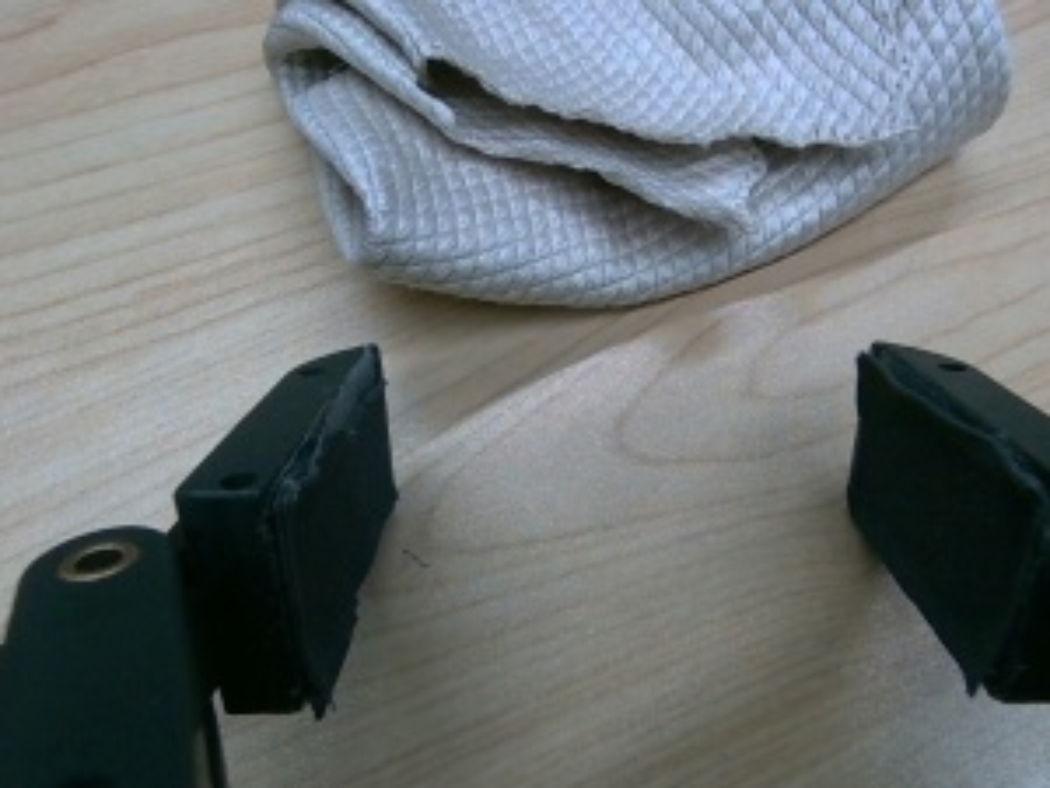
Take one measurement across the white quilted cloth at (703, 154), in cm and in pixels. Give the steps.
Actual span: about 9.8 cm
Opposite edges: (316, 154), (946, 154)
Apparent span = 946 - 316 = 630 px
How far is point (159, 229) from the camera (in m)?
0.125
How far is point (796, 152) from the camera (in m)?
0.116
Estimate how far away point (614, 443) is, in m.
0.108
